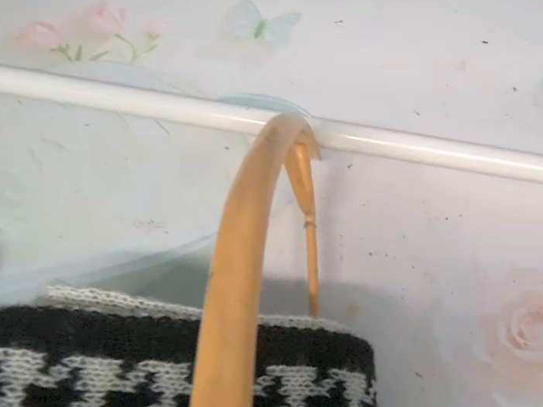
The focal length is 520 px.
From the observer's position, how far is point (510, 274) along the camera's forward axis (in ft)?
0.766

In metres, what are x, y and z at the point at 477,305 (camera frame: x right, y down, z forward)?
(0.097, 0.045, 0.227)

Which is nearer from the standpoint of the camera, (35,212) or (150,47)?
(35,212)

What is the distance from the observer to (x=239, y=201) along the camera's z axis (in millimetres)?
134

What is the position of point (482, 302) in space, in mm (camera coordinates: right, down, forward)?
(99, 44, 227)

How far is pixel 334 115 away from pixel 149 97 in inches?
3.80

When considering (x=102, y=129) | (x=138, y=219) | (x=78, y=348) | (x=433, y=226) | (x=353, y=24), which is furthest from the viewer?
(x=353, y=24)

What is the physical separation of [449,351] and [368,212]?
0.079 meters

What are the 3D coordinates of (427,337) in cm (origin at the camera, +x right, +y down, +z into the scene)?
(7.0, 5.7, 22.2)

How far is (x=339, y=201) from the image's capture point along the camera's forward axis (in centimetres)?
26.8

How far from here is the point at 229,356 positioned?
104mm

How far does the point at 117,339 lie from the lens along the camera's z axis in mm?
177

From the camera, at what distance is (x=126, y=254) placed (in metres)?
0.264

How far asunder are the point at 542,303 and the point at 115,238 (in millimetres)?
207

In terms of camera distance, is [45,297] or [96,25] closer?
[45,297]

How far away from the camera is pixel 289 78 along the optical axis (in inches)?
12.55

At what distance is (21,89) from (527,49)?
0.288 metres

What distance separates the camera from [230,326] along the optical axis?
4.28 inches

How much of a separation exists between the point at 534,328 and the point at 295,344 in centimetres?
12.0

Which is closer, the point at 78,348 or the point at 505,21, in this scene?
the point at 78,348

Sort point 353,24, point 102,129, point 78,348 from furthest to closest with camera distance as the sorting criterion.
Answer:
point 353,24 → point 102,129 → point 78,348

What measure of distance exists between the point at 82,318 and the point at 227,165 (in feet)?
0.409

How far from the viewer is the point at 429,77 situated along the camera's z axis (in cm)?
31.0
